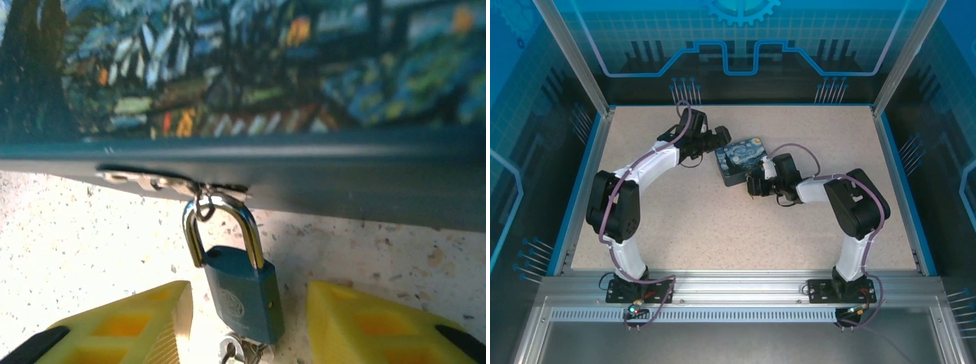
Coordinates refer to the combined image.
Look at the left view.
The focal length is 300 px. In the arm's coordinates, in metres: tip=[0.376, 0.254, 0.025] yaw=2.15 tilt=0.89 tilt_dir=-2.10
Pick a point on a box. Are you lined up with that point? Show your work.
Box: at (319, 170)
Where the gripper would land, going straight down: (248, 295)
Offset right in the image ≈ 0.039 m
Offset up in the image ≈ 0.016 m
Image right, in the arm's axes = (cos(yaw), sin(yaw)) = (cos(2.15), sin(2.15)) = (-0.547, 0.837)
Image up, in the arm's axes = (-sin(yaw), cos(yaw)) = (-0.837, -0.547)
Move = offset right × image right + offset up × image up = 0.039 × (-0.547, 0.837) + 0.016 × (-0.837, -0.547) = (-0.035, 0.024) m
New position = tip + move = (0.376, 0.254) + (-0.035, 0.024) = (0.341, 0.278) m
Length of the move = √((-0.035)² + 0.024²) = 0.042 m
Lined up (within 0.02 m)? 0.042 ≥ 0.02, so no
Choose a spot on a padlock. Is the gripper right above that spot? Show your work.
Padlock: at (241, 289)
Where the gripper would land, going straight down: (248, 295)
Offset right in the image ≈ 0.004 m
Offset up in the image ≈ 0.002 m
Image right, in the arm's axes = (cos(yaw), sin(yaw)) = (cos(2.15), sin(2.15)) = (-0.547, 0.837)
Image up, in the arm's axes = (-sin(yaw), cos(yaw)) = (-0.837, -0.547)
Move = offset right × image right + offset up × image up = 0.004 × (-0.547, 0.837) + 0.002 × (-0.837, -0.547) = (-0.004, 0.002) m
New position = tip + move = (0.376, 0.254) + (-0.004, 0.002) = (0.372, 0.256) m
Length of the move = √((-0.004)² + 0.002²) = 0.004 m
Lined up (within 0.02 m)? 0.004 < 0.02, so yes
